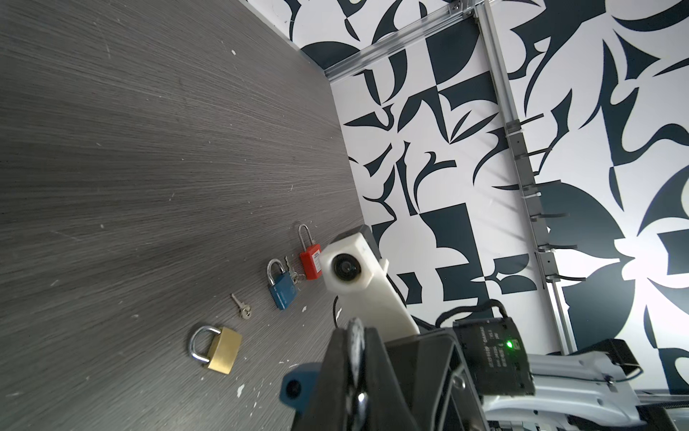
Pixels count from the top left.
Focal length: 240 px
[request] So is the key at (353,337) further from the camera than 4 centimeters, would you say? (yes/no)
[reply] Yes.
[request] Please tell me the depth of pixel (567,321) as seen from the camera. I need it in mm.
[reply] 615 millimeters.
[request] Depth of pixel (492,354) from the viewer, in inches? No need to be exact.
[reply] 8 inches.
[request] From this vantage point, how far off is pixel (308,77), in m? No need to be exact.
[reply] 0.60 meters.
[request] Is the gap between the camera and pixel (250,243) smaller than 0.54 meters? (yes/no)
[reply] Yes.
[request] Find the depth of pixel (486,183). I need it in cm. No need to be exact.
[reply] 67 centimeters.
